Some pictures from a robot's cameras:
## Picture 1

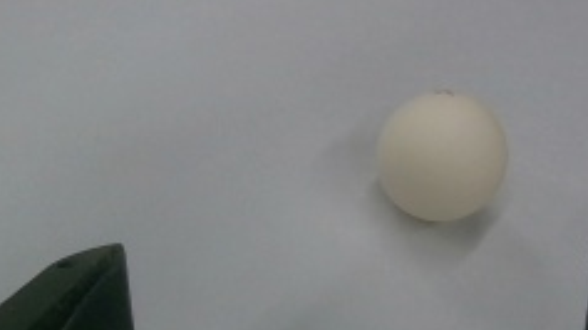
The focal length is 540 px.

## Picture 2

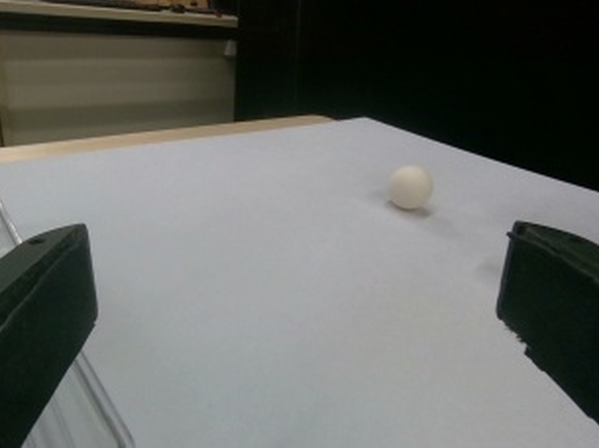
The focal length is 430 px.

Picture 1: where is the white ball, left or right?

right

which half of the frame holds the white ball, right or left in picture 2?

right

